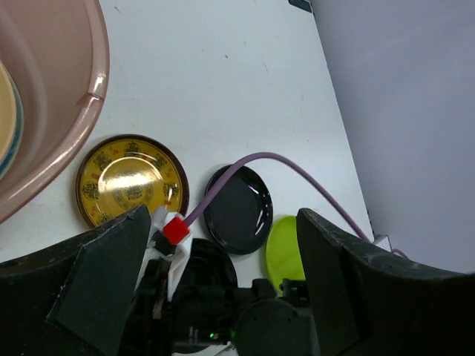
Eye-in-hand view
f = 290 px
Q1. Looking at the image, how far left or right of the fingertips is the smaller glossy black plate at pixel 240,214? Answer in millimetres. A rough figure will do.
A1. 18 right

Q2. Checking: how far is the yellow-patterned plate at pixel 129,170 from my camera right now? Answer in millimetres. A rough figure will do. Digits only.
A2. 390

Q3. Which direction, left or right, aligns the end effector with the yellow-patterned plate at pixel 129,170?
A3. left

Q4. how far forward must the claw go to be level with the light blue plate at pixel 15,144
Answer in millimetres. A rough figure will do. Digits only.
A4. 119

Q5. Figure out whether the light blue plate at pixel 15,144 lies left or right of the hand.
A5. left

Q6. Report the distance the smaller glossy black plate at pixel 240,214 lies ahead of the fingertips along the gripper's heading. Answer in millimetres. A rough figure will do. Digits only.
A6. 189

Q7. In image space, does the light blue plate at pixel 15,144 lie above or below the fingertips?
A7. above

